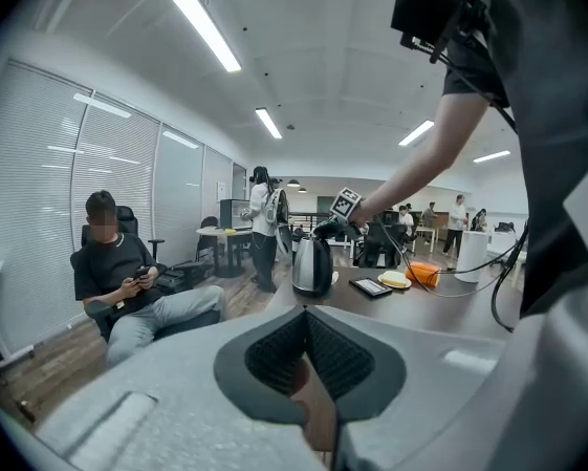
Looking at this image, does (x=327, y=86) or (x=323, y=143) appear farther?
(x=323, y=143)

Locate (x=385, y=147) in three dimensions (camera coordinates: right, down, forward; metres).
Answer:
(2.742, -2.691, 3.989)

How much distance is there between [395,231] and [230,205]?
2249mm

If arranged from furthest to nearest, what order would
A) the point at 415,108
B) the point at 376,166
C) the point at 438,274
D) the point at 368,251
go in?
the point at 376,166, the point at 415,108, the point at 368,251, the point at 438,274

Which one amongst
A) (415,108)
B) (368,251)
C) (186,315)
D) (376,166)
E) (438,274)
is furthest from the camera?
(376,166)

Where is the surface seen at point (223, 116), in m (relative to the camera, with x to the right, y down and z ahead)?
(-1.716, -2.785, 3.103)

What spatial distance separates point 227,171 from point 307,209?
9.129 feet

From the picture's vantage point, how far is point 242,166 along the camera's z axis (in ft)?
14.410

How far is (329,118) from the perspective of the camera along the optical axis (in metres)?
3.597

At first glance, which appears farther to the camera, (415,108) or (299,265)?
(415,108)

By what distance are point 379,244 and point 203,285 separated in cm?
246.1

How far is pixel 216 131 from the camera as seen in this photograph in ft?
9.867

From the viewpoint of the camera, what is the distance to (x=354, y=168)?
14.174ft

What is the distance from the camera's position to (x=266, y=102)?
10.194 ft

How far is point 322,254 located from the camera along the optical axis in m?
0.515

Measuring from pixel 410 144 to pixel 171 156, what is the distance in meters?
6.055

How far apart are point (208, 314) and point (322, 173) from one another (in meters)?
4.588

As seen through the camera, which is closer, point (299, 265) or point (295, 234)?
point (299, 265)

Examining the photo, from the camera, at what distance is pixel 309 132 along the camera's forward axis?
14.260ft

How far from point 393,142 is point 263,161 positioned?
4154 millimetres

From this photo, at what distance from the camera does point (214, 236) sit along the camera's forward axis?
8.743 feet

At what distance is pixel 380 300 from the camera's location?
1.670 feet

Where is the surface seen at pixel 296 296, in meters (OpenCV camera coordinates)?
(0.006, 0.222, 0.561)
